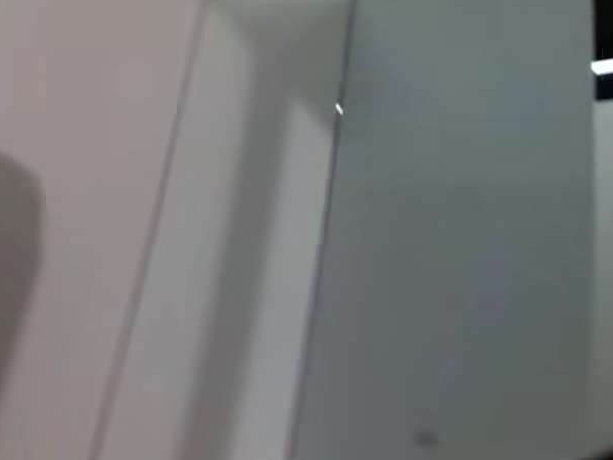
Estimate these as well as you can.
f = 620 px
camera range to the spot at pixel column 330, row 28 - 1000 millimeters
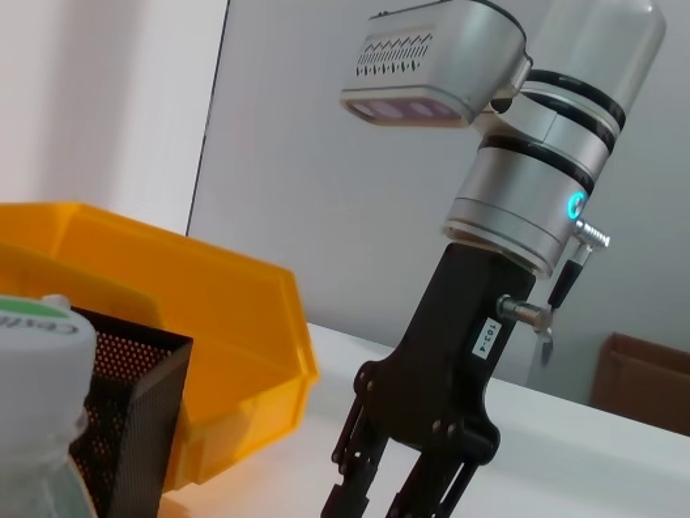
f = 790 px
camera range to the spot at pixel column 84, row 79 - 650 millimeters
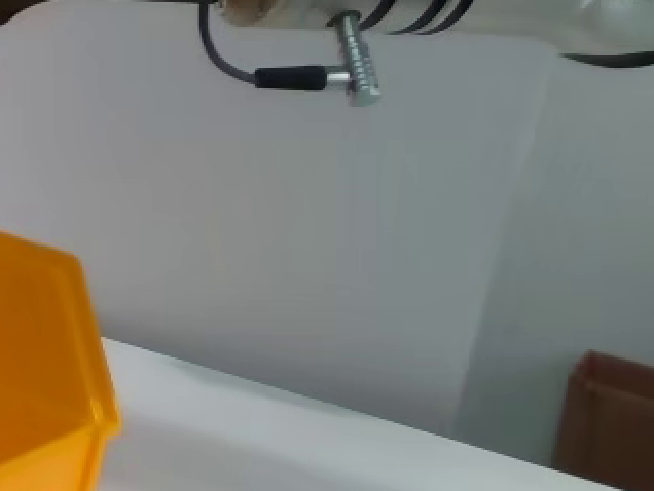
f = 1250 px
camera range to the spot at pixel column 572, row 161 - 2718 millimeters
